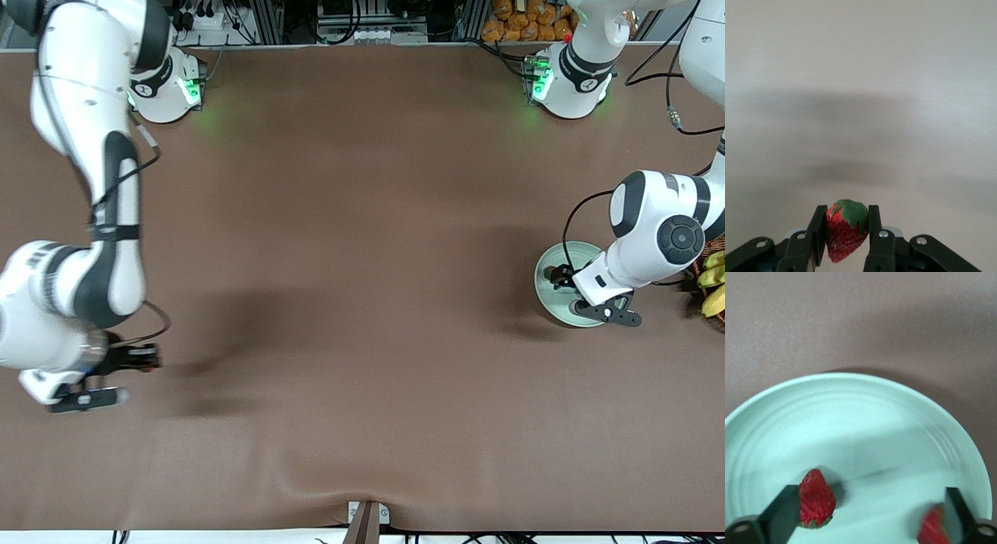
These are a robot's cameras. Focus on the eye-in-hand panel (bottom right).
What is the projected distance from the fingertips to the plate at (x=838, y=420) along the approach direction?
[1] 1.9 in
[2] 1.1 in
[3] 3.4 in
2
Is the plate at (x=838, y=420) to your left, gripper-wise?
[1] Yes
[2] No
1
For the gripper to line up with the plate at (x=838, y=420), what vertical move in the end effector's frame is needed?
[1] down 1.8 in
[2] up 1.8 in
2
